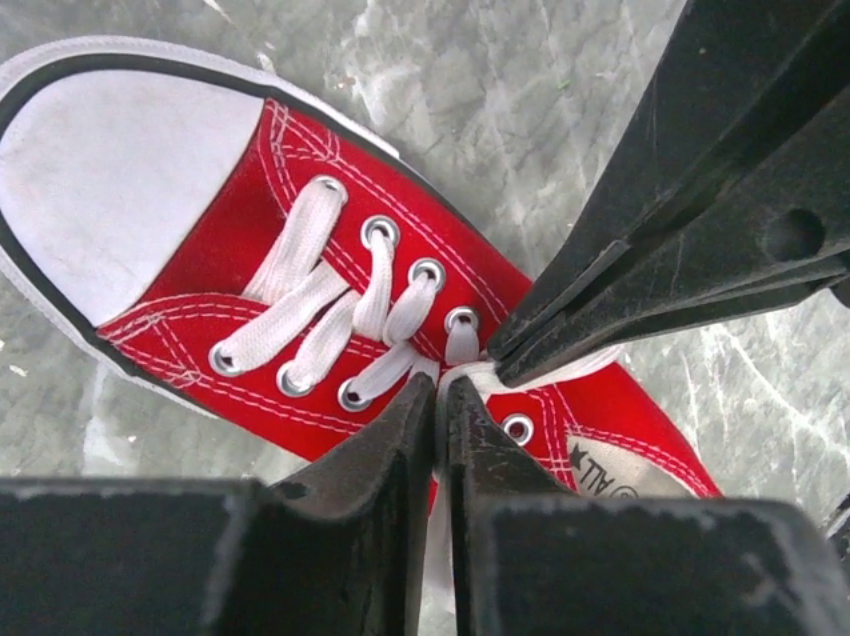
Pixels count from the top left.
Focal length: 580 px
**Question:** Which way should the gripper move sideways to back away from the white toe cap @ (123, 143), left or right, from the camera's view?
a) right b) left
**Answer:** a

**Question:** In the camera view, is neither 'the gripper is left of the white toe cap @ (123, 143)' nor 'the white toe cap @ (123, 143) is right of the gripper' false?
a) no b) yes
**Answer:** a

